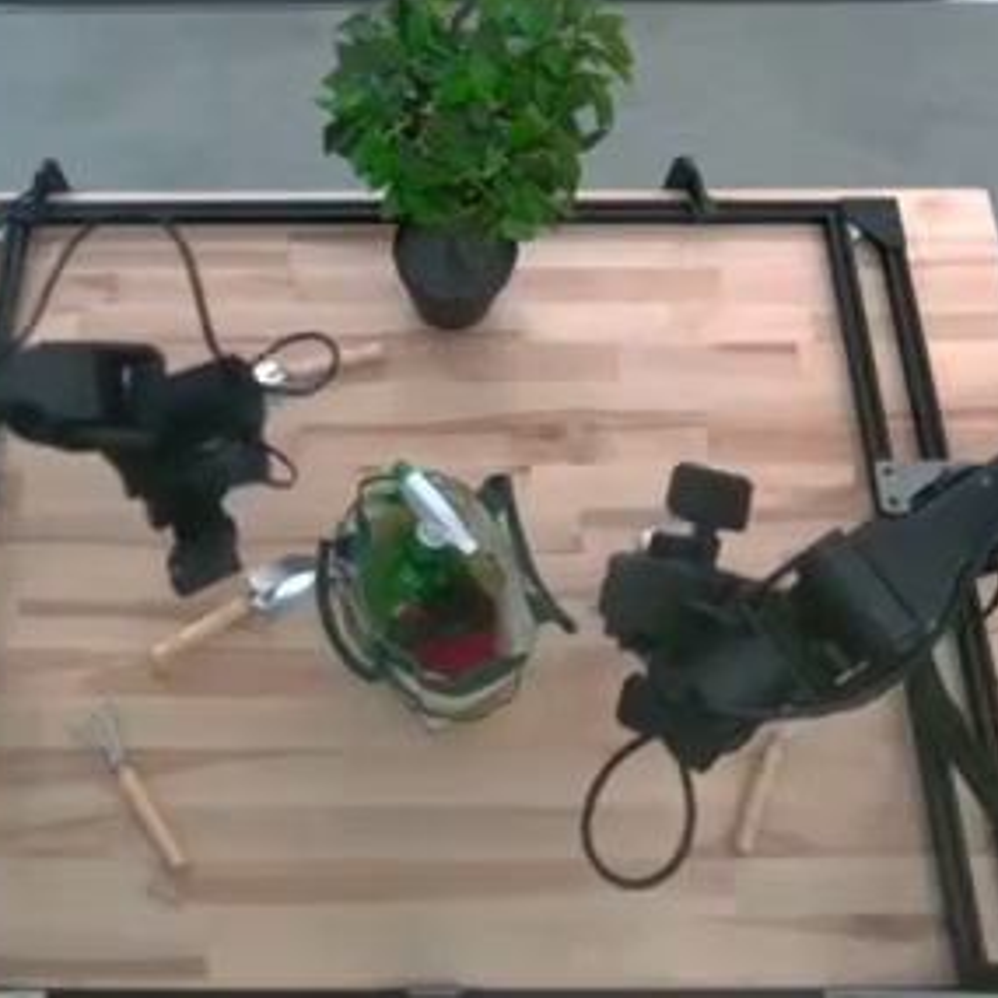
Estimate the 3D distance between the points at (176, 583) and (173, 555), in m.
0.026
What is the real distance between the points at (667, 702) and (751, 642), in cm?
6.1
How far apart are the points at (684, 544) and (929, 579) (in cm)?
18.6
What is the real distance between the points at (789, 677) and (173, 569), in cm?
46.5
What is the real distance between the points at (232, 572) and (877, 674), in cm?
47.5
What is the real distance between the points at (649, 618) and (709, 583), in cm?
4.6
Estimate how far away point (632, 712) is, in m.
0.753
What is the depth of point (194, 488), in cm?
90.8
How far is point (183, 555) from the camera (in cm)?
88.0
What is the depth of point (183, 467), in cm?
89.0
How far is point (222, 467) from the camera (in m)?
0.902
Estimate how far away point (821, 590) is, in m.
0.621
